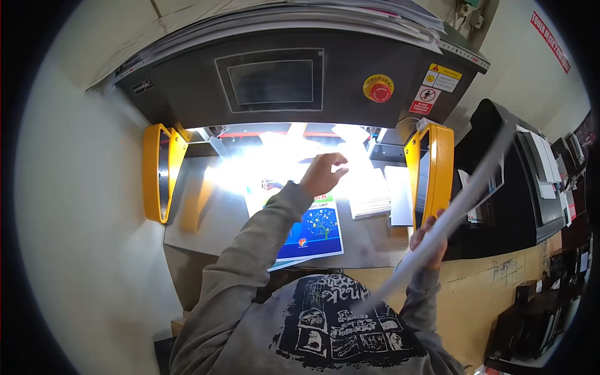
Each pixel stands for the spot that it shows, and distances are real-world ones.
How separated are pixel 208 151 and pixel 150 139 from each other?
22.8cm

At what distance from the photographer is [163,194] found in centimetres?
56.8

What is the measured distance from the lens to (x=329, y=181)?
39.5 cm

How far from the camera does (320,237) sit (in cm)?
49.5

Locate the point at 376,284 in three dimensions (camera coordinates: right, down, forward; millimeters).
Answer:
(496, 700, 1211)

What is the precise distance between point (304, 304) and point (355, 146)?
1.598ft

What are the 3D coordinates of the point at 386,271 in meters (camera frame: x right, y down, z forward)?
(0.641, 0.683, 1.380)

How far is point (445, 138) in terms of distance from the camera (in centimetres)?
35.4

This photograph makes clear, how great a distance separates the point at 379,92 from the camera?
0.951ft

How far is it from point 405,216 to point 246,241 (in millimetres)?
433

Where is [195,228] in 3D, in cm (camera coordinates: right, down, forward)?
(-41.4, 14.7, 60.3)

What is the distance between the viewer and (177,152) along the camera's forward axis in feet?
1.611

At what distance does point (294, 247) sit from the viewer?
0.487 meters

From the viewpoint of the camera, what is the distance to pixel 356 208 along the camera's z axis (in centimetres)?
52.6

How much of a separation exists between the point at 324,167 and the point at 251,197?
25.2cm

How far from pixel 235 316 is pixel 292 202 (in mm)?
223

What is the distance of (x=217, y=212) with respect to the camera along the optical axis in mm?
631

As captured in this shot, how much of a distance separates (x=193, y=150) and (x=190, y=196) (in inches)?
6.84
